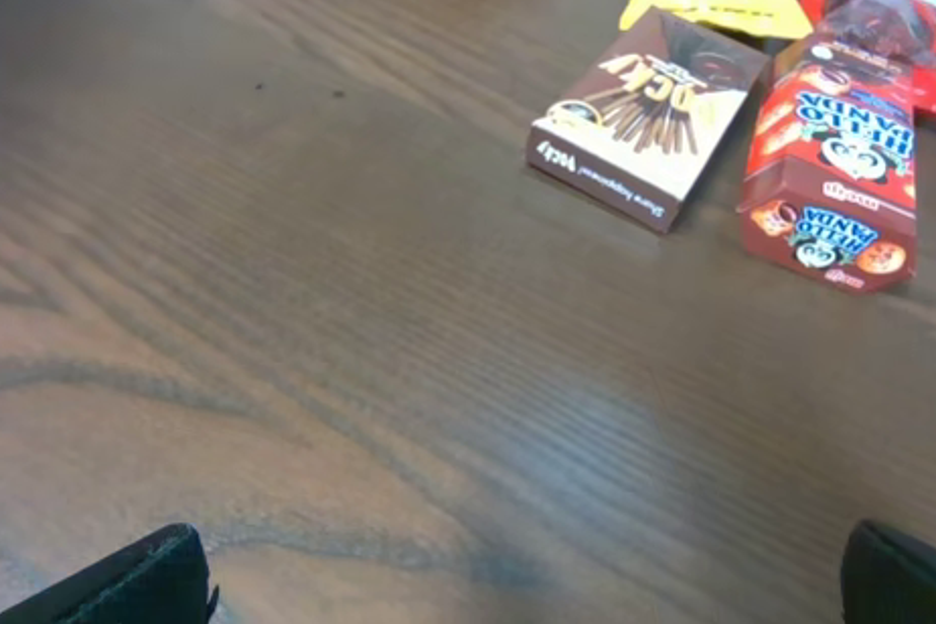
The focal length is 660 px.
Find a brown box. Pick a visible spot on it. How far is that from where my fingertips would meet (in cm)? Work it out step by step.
Where the fingertips would meet: pixel (513, 574), depth ≈ 9.5 cm
Brown box: pixel (627, 136), depth ≈ 29.4 cm
Ahead = object depth - fingertip depth = 29.4 - 9.5 = 19.9 cm
Right of the fingertips ≈ 5.0 cm
Down from the fingertips ≈ -12.3 cm
Straight-line distance = sqrt(ahead^2 + right^2 + down^2) = sqrt(19.9^2 + 5.0^2 + (-12.3)^2) = 23.9 cm
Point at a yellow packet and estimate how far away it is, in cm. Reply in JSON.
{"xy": [734, 1], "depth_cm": 39.0}
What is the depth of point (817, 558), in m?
0.219
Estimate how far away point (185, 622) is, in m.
0.089
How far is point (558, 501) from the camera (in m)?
0.218
